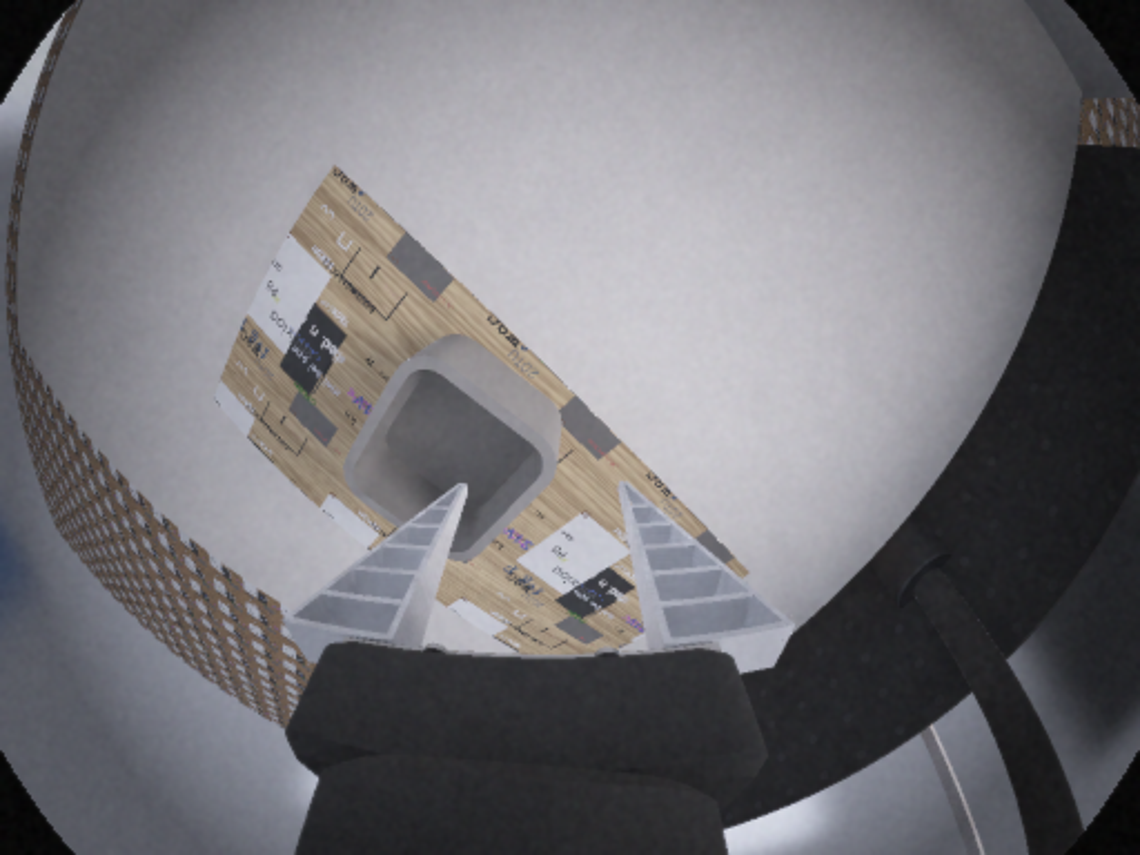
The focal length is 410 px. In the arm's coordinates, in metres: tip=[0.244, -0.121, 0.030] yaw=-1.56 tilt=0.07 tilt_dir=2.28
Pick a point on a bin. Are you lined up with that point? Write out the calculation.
Bin: pixel (455, 441)
Going straight down, the gripper lands at: (559, 391)
Error right in the image ≈ -0.073 m
Error up in the image ≈ -0.035 m
Image right, in the arm's axes = (cos(yaw), sin(yaw)) = (cos(-1.56), sin(-1.56)) = (0.011, -1.000)
Image up, in the arm's axes = (-sin(yaw), cos(yaw)) = (1.000, 0.011)
Move = error right × image right + error up × image up = -0.073 × (0.011, -1.000) + (-0.035) × (1.000, 0.011) = (-0.036, 0.073) m
Goal = tip + move = (0.244, -0.121) + (-0.036, 0.073) = (0.208, -0.048) m
Length of the move = √((-0.036)² + 0.073²) = 0.081 m
Lined up (within 0.02 m)? 0.081 ≥ 0.02, so no
